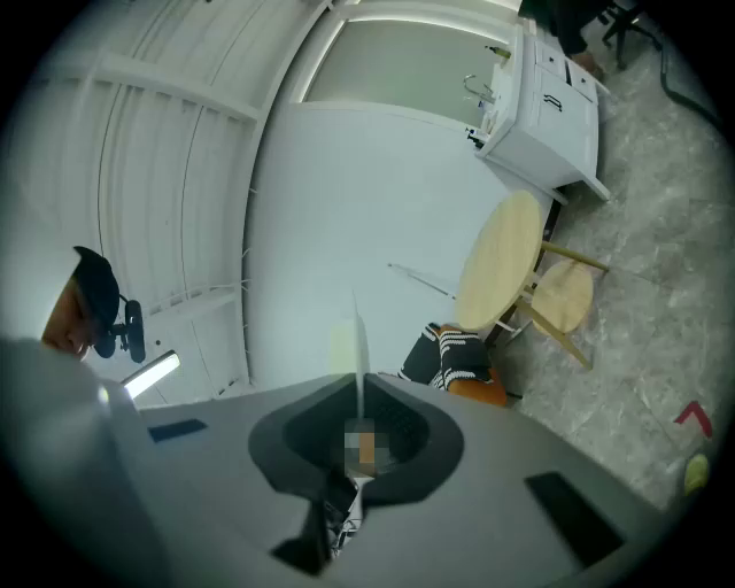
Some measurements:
the table at (501, 261) distance from lens = 0.5 m
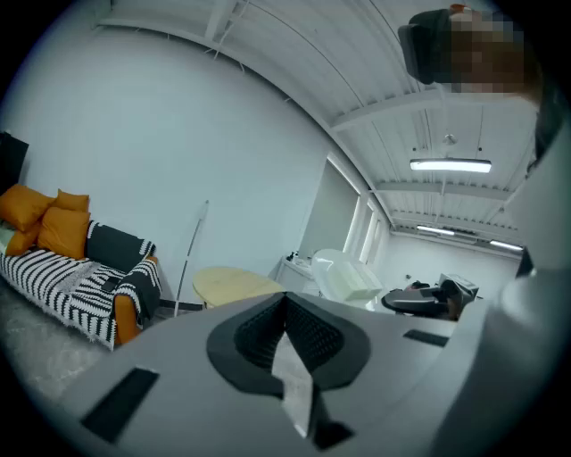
the spot at pixel (279, 271) distance from lens = 1.6 m
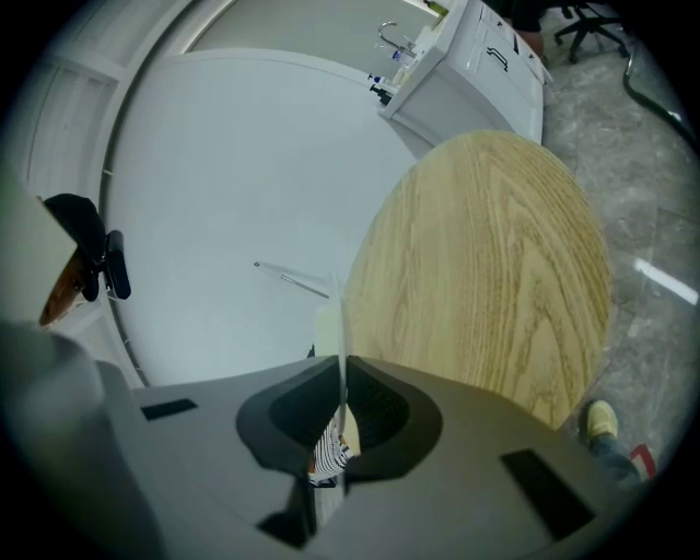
the spot at pixel (208, 177) distance from lens = 0.7 m
